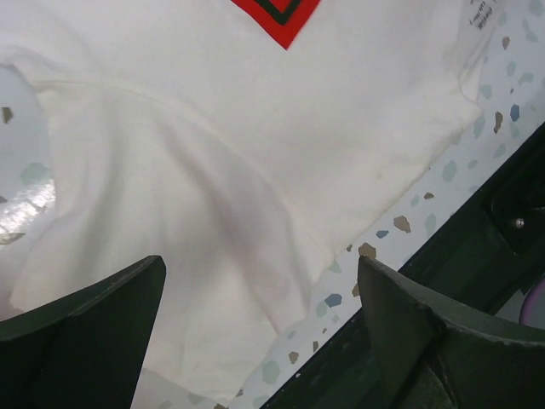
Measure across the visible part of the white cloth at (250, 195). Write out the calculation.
True size ≈ 26.7 cm
Edge pixels: (250, 18), (250, 371)
Apparent size = 371 − 18 = 353 px
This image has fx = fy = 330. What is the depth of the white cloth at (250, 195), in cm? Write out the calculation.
Distance from the camera = focal length × true size ÷ apparent size = 330 × 26.7 ÷ 353 = 25.0 cm
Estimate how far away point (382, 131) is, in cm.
27.4
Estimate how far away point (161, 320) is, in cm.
24.1
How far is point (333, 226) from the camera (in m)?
0.27
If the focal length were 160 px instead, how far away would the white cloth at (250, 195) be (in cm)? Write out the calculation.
Distance from the camera = focal length × true size ÷ apparent size = 160 × 26.7 ÷ 353 = 12.1 cm
